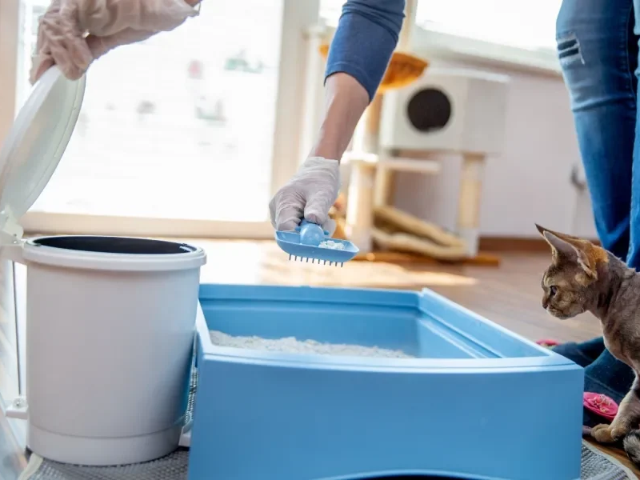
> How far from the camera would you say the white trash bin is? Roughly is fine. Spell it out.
One hundred seventeen centimetres
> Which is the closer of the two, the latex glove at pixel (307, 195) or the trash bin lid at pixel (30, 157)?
The trash bin lid
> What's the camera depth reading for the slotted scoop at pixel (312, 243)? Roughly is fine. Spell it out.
One hundred thirty centimetres
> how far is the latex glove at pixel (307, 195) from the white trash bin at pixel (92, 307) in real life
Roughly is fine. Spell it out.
Thirty-nine centimetres
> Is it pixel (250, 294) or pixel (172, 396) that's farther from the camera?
Pixel (250, 294)
